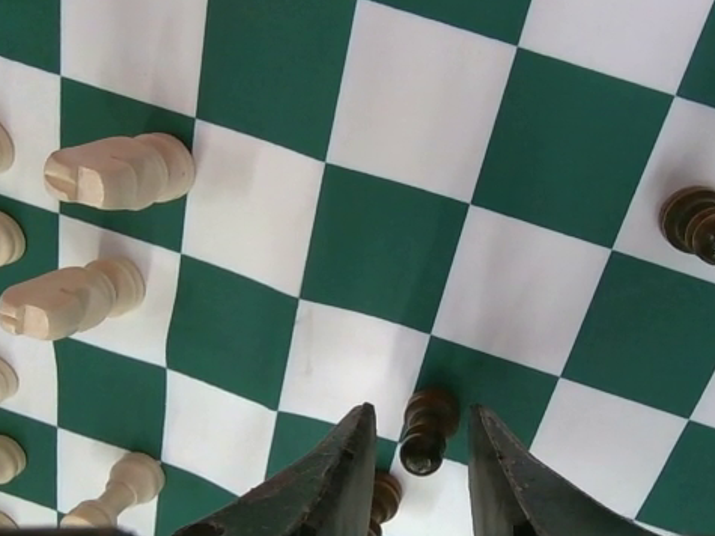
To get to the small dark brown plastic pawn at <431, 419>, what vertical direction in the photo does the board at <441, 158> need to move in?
Down.
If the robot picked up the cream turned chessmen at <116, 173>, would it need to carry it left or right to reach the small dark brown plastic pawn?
Right.
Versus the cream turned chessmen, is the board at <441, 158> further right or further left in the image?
Right.
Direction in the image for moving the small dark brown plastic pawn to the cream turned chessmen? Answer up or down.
Up.
